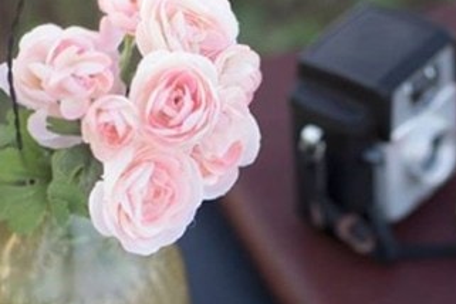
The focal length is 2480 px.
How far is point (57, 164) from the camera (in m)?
0.633
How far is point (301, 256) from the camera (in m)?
0.738
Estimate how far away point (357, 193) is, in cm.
73.0
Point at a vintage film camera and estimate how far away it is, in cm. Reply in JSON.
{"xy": [374, 122], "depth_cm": 71.1}
